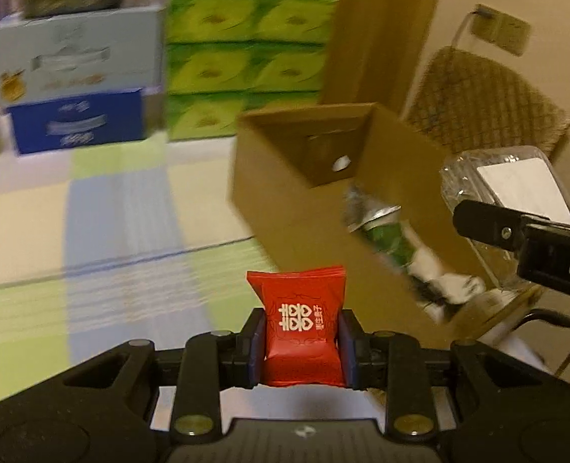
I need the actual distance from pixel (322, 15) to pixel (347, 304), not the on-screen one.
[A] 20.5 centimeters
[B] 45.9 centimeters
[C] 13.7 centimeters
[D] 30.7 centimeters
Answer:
B
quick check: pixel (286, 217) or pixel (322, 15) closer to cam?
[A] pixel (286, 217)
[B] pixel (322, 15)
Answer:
A
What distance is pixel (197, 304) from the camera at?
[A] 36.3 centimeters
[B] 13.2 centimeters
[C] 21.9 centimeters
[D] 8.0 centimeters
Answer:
A
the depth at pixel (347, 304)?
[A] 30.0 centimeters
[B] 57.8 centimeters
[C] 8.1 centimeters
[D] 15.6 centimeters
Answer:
A
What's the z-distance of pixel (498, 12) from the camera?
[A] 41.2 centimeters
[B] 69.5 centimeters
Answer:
B
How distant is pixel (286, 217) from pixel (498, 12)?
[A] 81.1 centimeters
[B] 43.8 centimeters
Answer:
A
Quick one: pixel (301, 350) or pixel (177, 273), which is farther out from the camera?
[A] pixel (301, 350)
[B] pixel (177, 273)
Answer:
B
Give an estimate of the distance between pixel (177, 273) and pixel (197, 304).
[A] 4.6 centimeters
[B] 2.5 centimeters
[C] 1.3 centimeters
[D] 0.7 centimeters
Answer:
A
